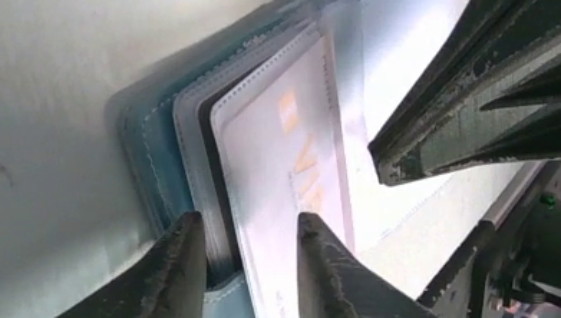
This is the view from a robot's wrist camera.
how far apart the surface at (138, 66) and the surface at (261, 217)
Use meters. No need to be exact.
0.05 meters
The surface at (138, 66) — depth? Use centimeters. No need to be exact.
14 centimeters
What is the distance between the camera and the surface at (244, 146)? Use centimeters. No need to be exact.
15 centimeters
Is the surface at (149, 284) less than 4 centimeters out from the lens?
no
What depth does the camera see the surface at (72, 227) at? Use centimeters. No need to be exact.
13 centimeters
